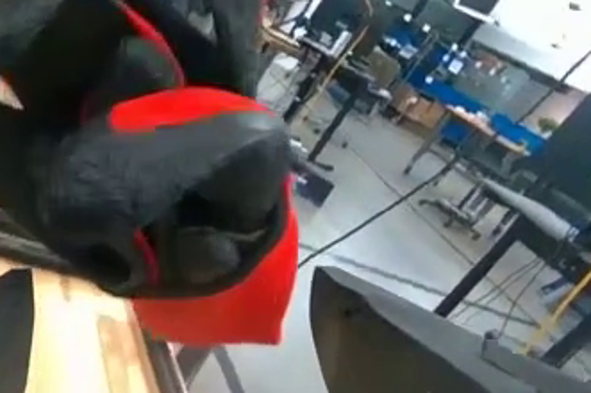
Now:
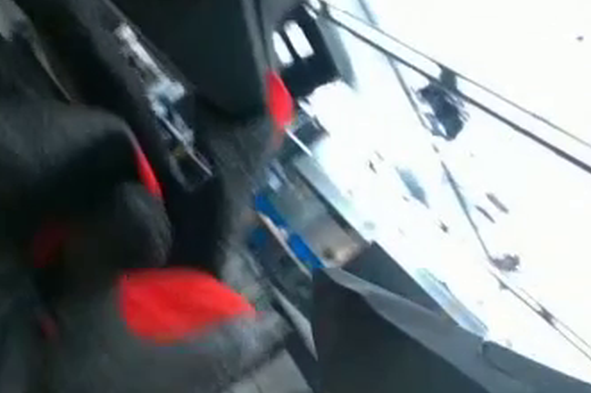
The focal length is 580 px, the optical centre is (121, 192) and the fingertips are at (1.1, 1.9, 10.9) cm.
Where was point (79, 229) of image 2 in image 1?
[100, 90]
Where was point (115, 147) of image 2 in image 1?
[89, 4]
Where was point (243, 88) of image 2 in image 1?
out of view
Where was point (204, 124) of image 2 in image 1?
out of view
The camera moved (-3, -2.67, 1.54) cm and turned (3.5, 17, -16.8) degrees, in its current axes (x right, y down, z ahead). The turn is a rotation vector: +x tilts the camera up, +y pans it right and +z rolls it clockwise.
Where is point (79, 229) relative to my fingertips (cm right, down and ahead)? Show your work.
In image 1: (100, 90)
Lens distortion: small
Without the rotation = (100, 90) rotated by (-3.5, -17, 16.8) degrees = (-49, 94)
Parallax in y = 94 − 229 = -135 px
Pixels from centre = 94 − 192 = -98 px
Depth = (focal length × move down − pixels from centre × move ahead) ÷ parallax = (580 × (-2.67) − (-98) × 1.54) ÷ (-135) = (-1548.6 − (-150.92)) ÷ (-135) = -1397.68 ÷ (-135) = 10.4 cm
Right of the camera = (x − centre x) × depth ÷ focal length = (79 − 121) × 10.4 ÷ 580 = -0.8 cm
Down from the camera = (y − centre y) × depth ÷ focal length = (229 − 192) × 10.4 ÷ 580 = 0.7 cm
From the fingertips = (right, down, depth) − fingertips = (-0.8, 0.7, 10.4) − (1.1, 1.9, 10.9) = (-1.9, -1.2, -0.5) cm
Between the fingers? maybe
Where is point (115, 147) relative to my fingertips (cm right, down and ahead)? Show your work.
In image 1: (89, 4)
Lens distortion: small
Without the rotation = (89, 4) rotated by (-3.5, -17, 16.8) degrees = (-33, 7)
Parallax in x = -33 − 115 = -148 px
Pixels from centre = -33 − 121 = -154 px
Depth = (focal length × move right − pixels from centre × move ahead) ÷ parallax = (580 × (-3) − (-154) × 1.54) ÷ (-148) = (-1740 − (-237.16)) ÷ (-148) = -1502.84 ÷ (-148) = 10.2 cm
Right of the camera = (x − centre x) × depth ÷ focal length = (115 − 121) × 10.2 ÷ 580 = -0.1 cm
Down from the camera = (y − centre y) × depth ÷ focal length = (147 − 192) × 10.2 ÷ 580 = -0.8 cm
From the fingertips = (right, down, depth) − fingertips = (-0.1, -0.8, 10.2) − (1.1, 1.9, 10.9) = (-1.2, -2.7, -0.7) cm
Between the fingers? no
